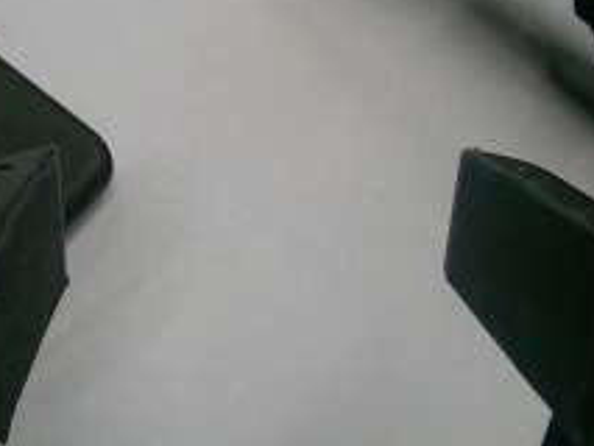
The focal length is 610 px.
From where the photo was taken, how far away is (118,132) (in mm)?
181

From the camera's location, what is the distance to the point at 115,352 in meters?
0.150

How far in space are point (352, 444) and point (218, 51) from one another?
0.141m

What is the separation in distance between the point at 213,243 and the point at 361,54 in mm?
133

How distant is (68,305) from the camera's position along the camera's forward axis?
14.9 centimetres

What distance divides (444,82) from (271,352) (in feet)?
0.582

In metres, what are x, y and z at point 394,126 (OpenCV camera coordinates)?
(0.039, -0.040, 0.259)

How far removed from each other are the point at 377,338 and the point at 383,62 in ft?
0.442

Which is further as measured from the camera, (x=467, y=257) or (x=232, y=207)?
(x=232, y=207)

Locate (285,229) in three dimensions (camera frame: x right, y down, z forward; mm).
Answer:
(-4, 2, 200)

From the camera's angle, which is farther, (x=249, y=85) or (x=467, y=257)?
(x=249, y=85)

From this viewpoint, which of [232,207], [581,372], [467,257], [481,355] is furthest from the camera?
[481,355]

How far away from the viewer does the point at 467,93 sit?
0.994ft

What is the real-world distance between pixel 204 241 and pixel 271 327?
3.2 centimetres

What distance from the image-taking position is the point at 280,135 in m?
0.220

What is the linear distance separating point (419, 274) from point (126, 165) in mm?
110

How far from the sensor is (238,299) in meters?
0.178

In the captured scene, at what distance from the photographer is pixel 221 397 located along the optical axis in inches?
6.35

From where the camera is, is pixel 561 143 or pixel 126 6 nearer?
pixel 126 6

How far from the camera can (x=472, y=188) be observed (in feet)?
0.351

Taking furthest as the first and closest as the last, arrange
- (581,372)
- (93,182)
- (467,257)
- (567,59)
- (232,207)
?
(567,59), (232,207), (93,182), (467,257), (581,372)

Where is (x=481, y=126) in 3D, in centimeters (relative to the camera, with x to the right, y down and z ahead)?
(8.3, -4.5, 29.4)

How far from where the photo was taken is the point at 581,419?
8.3 centimetres
